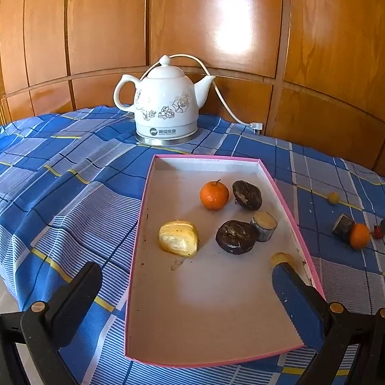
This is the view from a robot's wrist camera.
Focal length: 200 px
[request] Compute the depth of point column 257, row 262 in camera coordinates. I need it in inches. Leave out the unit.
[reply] 8.7
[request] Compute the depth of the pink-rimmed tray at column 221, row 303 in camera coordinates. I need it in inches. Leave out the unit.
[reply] 7.1
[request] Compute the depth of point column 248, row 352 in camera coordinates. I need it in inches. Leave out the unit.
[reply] 5.5
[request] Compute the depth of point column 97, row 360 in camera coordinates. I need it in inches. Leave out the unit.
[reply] 5.2
